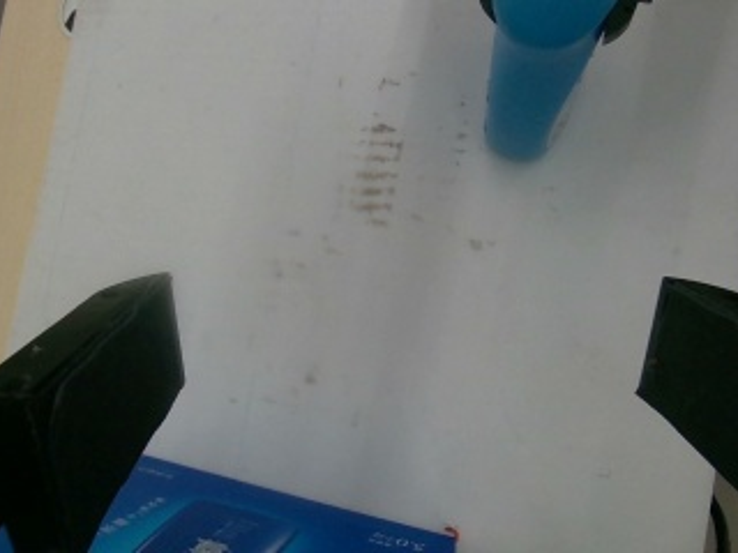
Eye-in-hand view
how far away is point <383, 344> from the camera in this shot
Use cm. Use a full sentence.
Seen from the camera, point <383, 344> lies at a depth of 33.5 cm.

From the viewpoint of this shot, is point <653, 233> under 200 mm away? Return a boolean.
False

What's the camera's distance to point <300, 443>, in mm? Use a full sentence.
From the viewpoint of this photo, point <300, 443> is 338 mm away.

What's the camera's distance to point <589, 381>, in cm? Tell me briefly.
The range from the camera to point <589, 381> is 31.4 cm.

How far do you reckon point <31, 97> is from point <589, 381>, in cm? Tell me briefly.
Going straight from point <31, 97> to point <589, 381> covers 49.0 cm.

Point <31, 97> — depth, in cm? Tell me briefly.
From the lens, point <31, 97> is about 41.6 cm away.

